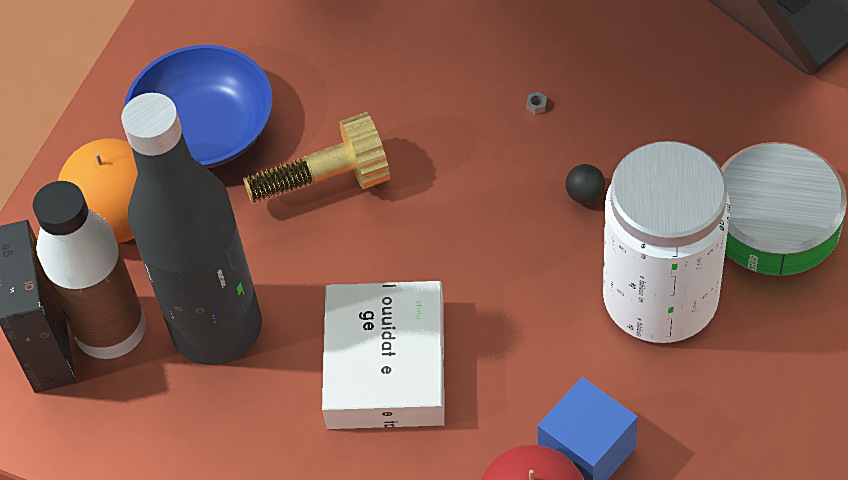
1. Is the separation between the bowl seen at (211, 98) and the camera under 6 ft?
Yes
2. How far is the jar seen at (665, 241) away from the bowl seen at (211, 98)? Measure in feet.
1.2 ft
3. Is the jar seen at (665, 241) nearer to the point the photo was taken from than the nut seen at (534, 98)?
Yes
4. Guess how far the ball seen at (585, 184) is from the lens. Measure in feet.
4.1 ft
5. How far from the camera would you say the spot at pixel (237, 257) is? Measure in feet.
3.8 ft
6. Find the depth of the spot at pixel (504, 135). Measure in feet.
4.3 ft
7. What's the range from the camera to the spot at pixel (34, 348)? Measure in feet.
3.9 ft
